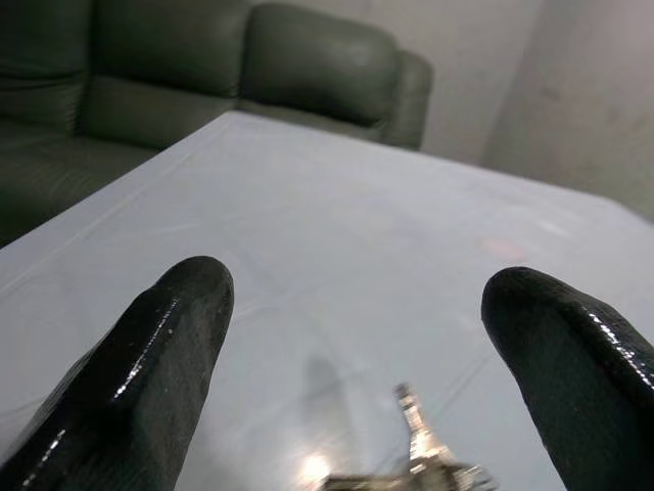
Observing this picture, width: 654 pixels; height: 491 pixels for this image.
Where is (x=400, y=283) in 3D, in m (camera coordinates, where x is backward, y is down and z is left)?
(-0.316, 0.028, -0.051)

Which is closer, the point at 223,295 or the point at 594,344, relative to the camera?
the point at 594,344

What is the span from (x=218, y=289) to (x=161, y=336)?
0.026 metres

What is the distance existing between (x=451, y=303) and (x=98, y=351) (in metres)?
0.273

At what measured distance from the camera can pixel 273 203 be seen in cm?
40.5

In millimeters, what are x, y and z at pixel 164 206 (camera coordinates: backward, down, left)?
(-342, -34, 140)

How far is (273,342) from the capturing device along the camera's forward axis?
222mm

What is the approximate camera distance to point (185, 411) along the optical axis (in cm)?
7.4

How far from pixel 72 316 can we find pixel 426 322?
8.04 inches

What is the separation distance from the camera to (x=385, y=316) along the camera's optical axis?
10.63 inches

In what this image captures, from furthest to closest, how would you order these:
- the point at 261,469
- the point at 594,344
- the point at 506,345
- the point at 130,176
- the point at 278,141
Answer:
the point at 278,141 → the point at 130,176 → the point at 261,469 → the point at 506,345 → the point at 594,344

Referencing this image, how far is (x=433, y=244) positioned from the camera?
0.401 metres

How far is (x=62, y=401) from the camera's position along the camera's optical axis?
5.6 cm

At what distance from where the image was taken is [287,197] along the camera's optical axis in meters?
0.426

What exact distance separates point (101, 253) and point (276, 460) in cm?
17.6

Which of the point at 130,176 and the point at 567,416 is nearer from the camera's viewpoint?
the point at 567,416

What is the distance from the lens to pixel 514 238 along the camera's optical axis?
477 millimetres

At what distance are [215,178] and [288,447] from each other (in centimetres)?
31.9

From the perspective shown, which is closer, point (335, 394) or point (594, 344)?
point (594, 344)

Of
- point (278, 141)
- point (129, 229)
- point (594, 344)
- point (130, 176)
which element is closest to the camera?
point (594, 344)

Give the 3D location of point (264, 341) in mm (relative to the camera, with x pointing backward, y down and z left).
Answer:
(-221, 50, 37)

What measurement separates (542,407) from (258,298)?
19.5 centimetres

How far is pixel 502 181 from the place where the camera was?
2.447 feet
